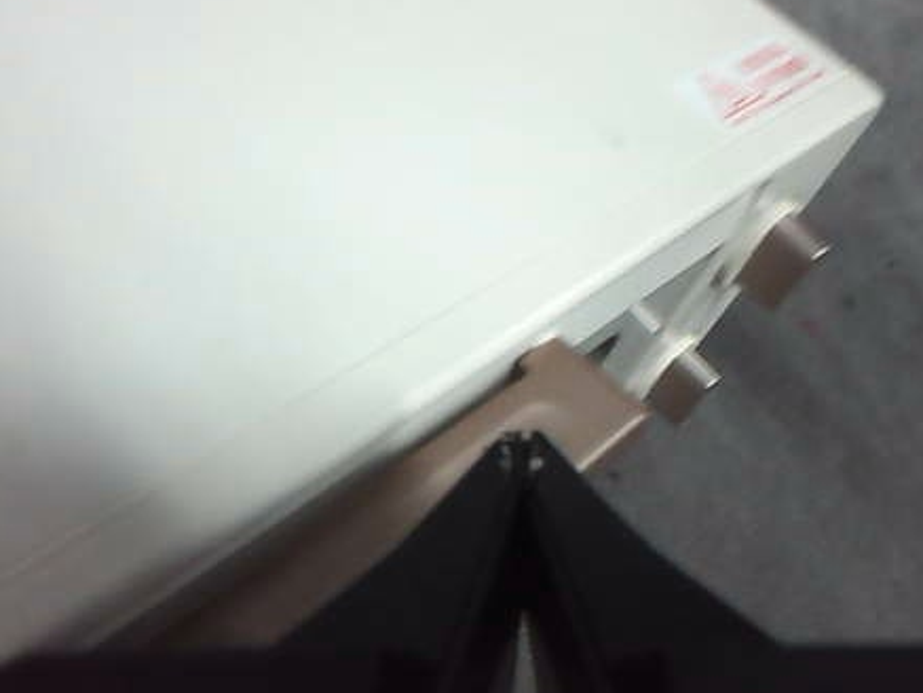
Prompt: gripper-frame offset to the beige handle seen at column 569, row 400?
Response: right 0.9 cm, then down 2.3 cm, then forward 7.1 cm

